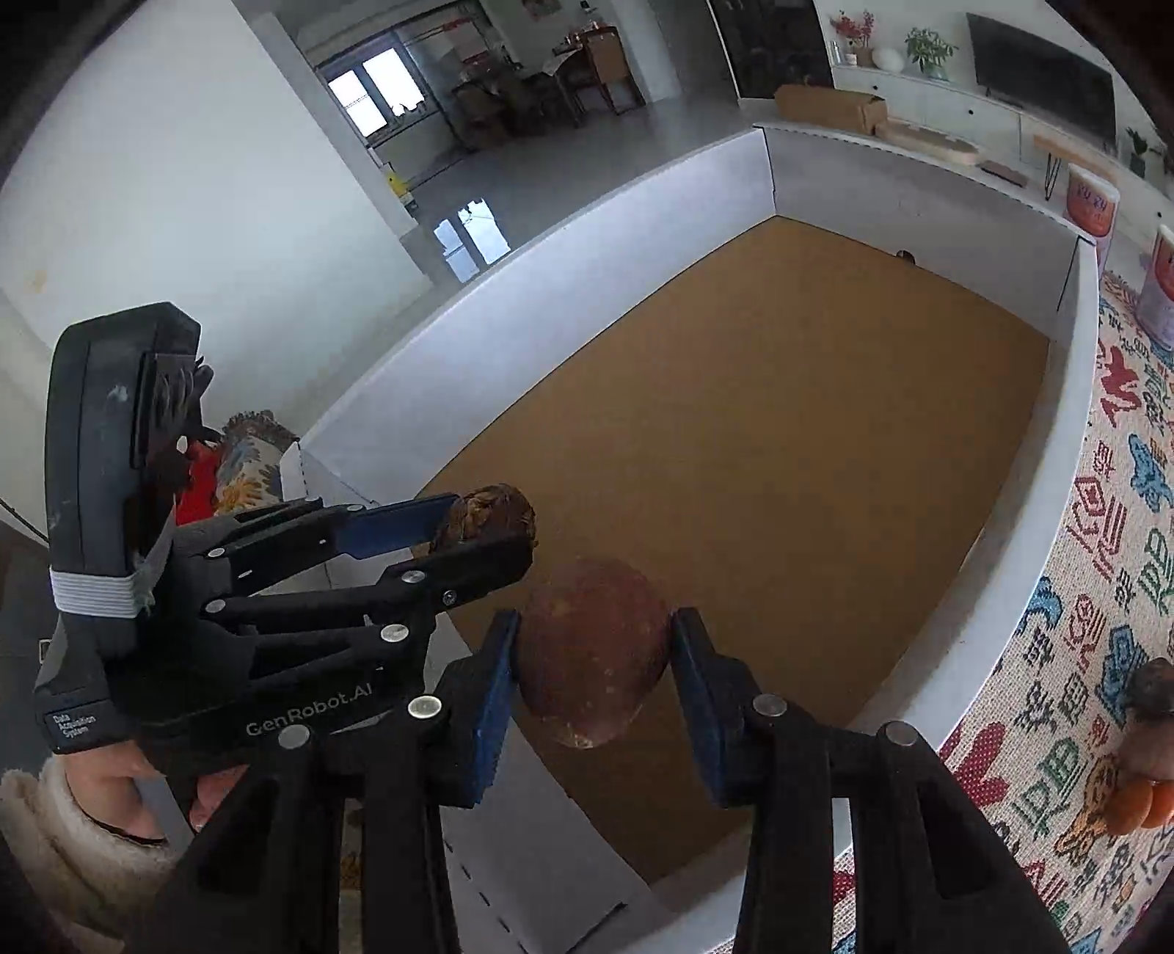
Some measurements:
Grasp planning: width of the reddish-brown sweet potato? In inches, please.

about 1.5 inches

Identify whichever of the fruit and the reddish-brown sweet potato lies farther from the camera.

the fruit

